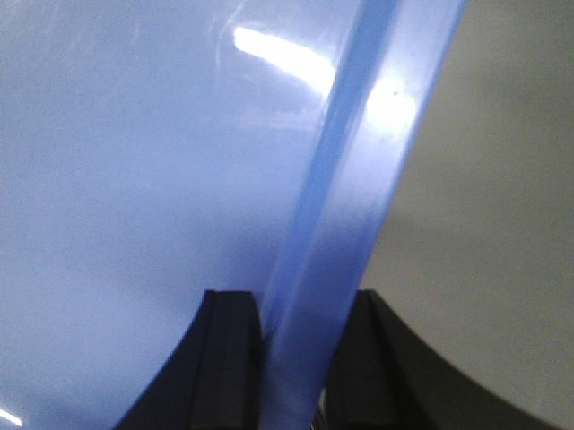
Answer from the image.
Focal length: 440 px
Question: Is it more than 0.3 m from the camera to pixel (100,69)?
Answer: no

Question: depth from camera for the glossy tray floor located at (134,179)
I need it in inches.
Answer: 6.1 in

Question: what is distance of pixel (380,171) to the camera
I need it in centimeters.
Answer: 10.1 cm

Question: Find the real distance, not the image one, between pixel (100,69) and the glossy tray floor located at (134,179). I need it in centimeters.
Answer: 3.8 cm

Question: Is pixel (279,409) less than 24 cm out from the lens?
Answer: yes

